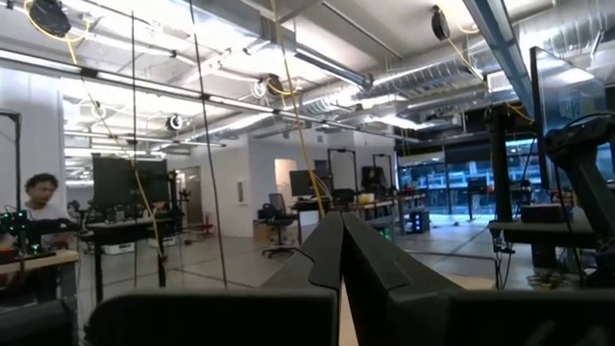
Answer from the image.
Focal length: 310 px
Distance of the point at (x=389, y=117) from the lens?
Approx. 17.1 feet.
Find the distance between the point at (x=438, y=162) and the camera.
Approx. 17.1 feet.
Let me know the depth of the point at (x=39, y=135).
Approx. 12.1 feet.
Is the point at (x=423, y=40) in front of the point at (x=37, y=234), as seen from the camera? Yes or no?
No.
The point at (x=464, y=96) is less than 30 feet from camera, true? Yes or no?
Yes.
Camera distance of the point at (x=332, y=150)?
Approx. 17.3 feet.
